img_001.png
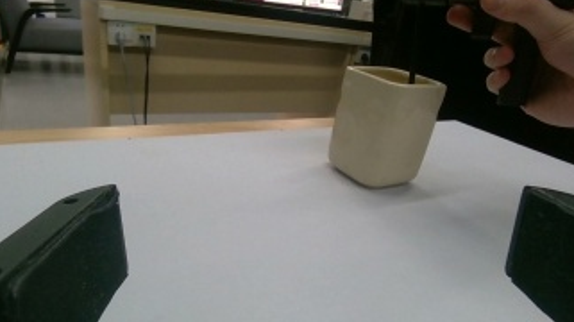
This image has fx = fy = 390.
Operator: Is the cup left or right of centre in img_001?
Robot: right
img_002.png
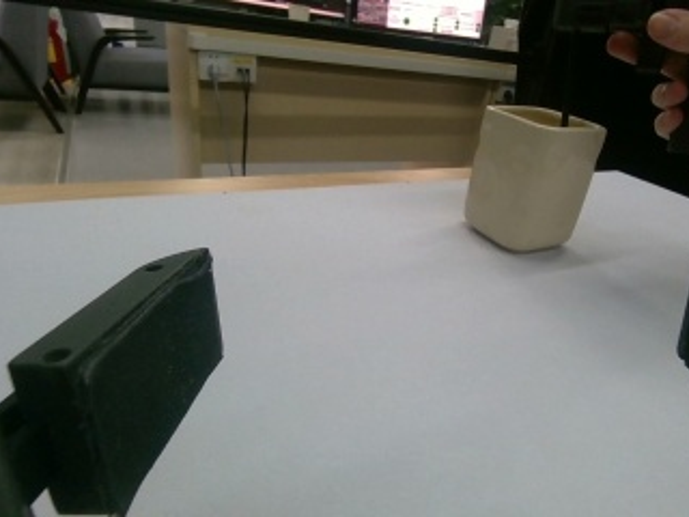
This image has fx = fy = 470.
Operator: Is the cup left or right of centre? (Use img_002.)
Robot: right
